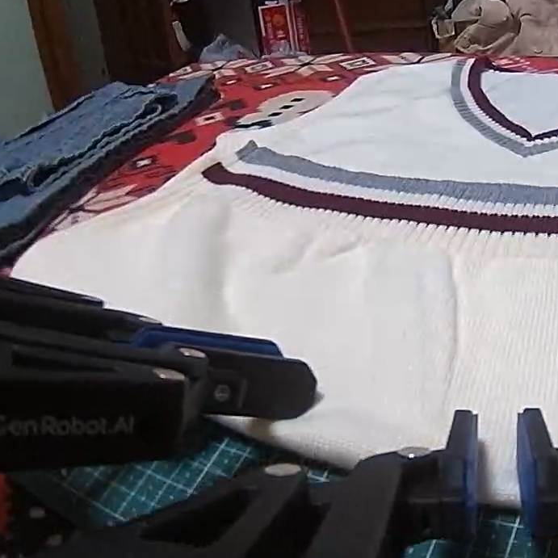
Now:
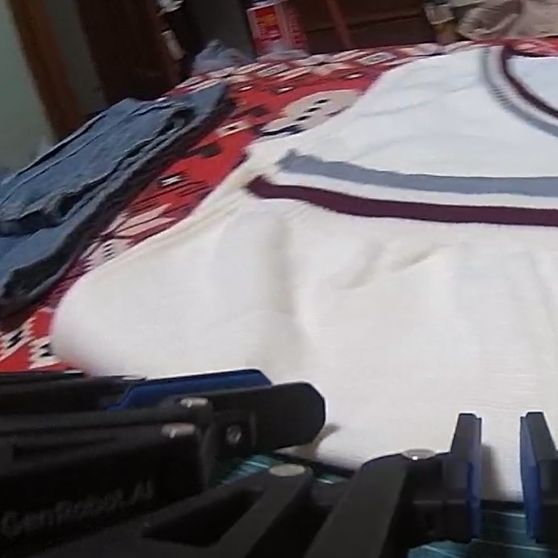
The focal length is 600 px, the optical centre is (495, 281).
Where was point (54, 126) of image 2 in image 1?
[54, 103]
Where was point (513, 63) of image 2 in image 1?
[486, 76]
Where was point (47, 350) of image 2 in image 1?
hidden
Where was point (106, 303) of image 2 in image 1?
[59, 267]
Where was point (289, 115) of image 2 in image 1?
[264, 110]
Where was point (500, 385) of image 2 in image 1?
[389, 371]
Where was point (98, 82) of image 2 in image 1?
[104, 66]
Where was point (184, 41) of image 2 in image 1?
[191, 33]
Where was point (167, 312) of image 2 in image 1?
[110, 280]
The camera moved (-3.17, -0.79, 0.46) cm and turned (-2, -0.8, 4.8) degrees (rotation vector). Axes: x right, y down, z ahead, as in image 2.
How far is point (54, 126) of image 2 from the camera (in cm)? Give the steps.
Same point in image 1: (54, 103)
Lens distortion: too large to triangulate
Depth by eye: about 158.6 cm
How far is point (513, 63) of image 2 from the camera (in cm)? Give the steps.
Same point in image 1: (486, 76)
Lens distortion: too large to triangulate
Depth by eye: about 47.1 cm
